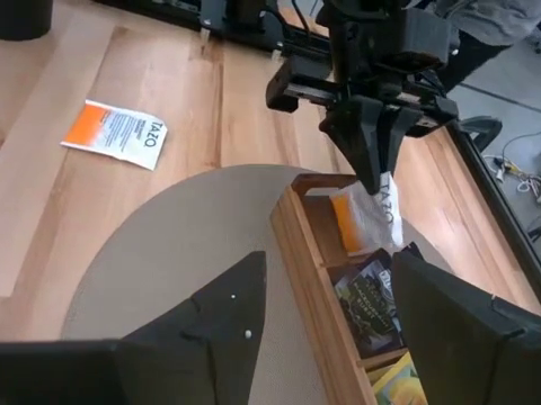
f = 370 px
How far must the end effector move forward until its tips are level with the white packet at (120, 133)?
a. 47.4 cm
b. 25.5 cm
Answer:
b
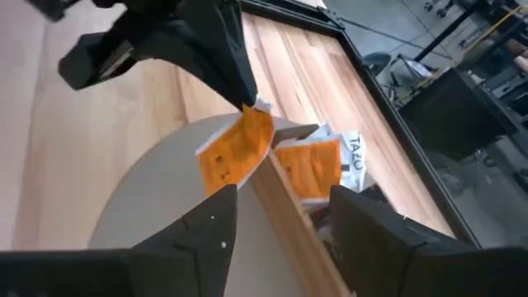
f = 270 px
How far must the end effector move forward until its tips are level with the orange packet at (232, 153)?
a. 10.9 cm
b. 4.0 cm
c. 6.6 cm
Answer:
c
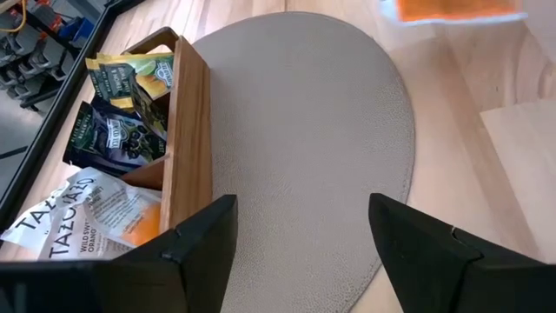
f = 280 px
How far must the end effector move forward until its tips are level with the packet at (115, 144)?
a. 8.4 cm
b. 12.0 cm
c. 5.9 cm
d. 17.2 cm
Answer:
b
